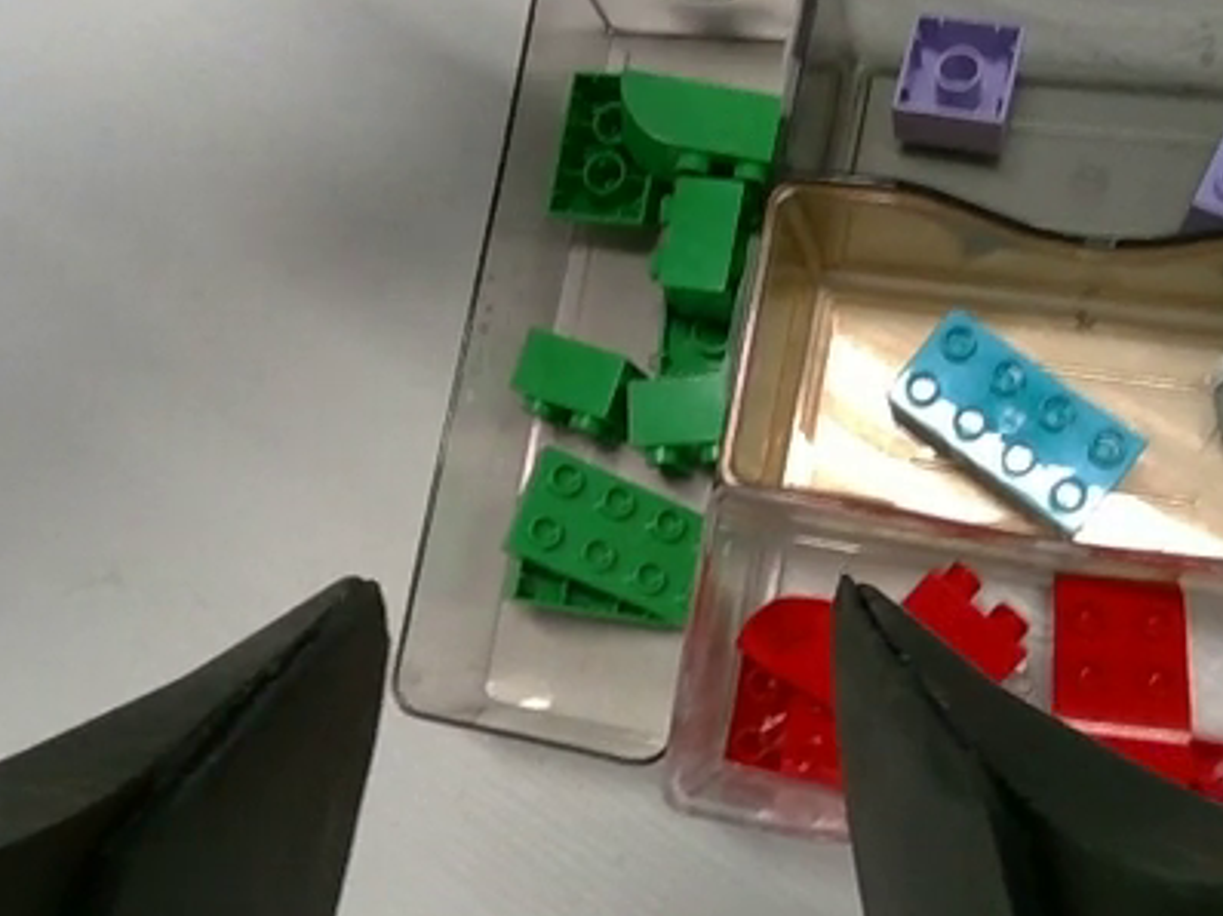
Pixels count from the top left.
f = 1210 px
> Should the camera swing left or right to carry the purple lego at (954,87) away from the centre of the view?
left
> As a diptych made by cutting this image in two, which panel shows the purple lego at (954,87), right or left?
right
